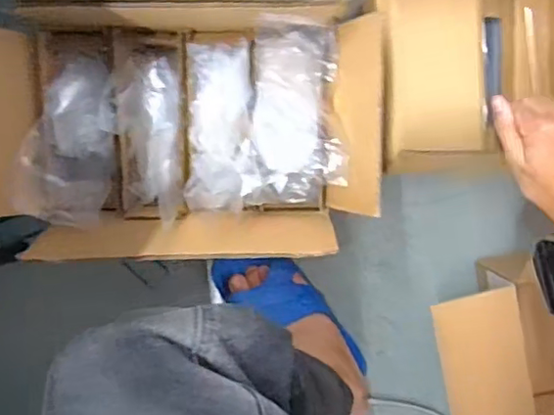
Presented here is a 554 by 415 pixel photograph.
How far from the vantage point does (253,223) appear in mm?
628

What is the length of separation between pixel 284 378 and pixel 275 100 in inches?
11.24

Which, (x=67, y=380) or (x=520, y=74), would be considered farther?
(x=520, y=74)

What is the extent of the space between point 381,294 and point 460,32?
35.7 cm

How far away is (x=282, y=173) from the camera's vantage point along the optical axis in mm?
591

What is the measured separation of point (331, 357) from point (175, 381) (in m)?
0.445

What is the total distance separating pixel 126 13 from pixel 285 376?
361 millimetres

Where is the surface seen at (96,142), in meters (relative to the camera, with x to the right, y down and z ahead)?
(-0.190, -0.068, 0.616)

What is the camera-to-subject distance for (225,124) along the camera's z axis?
23.31 inches

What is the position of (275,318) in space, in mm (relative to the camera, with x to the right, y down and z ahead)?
(-2, 146, 771)

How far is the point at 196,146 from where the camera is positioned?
0.613 metres

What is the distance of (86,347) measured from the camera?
36.3 centimetres

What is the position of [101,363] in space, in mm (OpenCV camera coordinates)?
(-105, 93, 350)

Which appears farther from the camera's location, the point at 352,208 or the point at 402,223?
the point at 402,223

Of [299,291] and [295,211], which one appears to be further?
[299,291]

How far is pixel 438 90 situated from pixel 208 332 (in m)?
0.387

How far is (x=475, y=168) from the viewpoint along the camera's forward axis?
0.793m

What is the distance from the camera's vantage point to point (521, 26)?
25.36 inches

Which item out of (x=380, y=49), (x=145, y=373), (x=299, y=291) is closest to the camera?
(x=145, y=373)

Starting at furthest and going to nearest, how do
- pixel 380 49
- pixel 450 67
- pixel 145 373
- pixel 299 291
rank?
pixel 299 291
pixel 450 67
pixel 380 49
pixel 145 373

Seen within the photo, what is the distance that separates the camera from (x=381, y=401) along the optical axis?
2.710 ft

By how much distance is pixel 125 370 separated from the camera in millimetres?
346

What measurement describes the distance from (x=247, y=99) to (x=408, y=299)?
1.264ft
